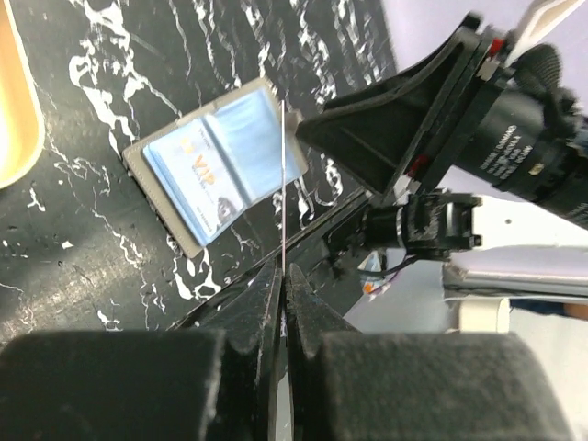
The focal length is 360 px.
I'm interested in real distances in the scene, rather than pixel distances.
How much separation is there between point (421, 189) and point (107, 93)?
0.774 feet

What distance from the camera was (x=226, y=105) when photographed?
0.327 m

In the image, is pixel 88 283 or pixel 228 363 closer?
pixel 228 363

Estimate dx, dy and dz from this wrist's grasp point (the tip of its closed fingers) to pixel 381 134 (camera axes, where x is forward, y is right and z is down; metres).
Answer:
(0.073, 0.060, -0.074)

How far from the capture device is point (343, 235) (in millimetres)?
477

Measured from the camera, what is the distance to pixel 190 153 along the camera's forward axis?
0.300m

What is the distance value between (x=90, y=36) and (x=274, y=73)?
0.193 m

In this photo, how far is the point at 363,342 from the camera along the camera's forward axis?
0.033 m

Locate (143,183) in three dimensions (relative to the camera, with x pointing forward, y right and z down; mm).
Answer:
(279, -111, -31)

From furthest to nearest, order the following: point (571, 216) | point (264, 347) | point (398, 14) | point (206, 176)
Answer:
1. point (398, 14)
2. point (206, 176)
3. point (571, 216)
4. point (264, 347)

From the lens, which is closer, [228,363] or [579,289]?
[228,363]

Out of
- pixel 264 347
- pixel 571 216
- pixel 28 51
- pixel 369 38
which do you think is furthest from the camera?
pixel 369 38

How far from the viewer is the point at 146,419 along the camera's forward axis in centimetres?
2.9

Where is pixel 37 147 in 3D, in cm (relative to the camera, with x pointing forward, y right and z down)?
(19.6, -13.8, -4.2)

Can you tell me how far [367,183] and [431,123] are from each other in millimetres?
56

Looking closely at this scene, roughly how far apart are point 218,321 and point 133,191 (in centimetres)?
22.7

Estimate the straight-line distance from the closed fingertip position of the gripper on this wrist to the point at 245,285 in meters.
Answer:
0.221

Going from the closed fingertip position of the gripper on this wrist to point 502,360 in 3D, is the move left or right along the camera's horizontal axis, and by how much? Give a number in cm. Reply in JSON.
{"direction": "right", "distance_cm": 2.1}

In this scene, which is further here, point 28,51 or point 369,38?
point 369,38

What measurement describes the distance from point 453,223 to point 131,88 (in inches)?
14.17

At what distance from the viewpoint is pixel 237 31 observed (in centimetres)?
36.2

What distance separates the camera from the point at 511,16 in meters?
0.537

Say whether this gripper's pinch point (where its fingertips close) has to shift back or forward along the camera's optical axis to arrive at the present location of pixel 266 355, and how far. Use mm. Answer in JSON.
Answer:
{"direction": "back", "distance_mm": 84}

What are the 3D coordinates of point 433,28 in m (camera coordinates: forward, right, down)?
(0.604, 0.248, -0.331)

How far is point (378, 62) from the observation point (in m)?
0.579

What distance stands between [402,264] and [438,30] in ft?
1.340

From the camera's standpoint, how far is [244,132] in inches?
13.17
